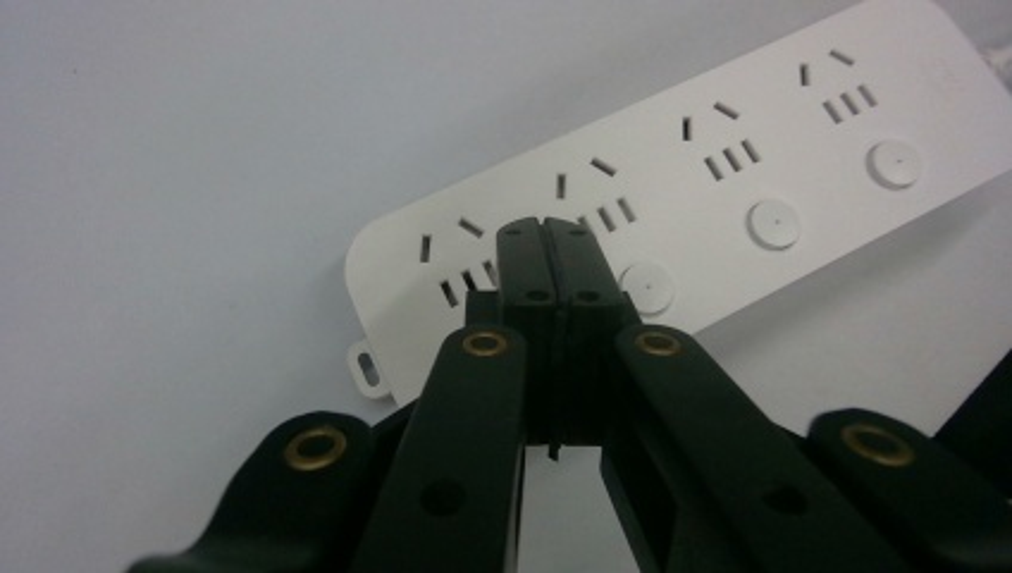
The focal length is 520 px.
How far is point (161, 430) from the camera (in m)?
0.158
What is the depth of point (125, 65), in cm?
18.9
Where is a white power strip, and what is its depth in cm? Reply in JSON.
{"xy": [729, 185], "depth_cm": 14.7}
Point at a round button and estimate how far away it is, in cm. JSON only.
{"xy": [774, 225], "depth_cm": 14.3}
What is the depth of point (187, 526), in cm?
15.1
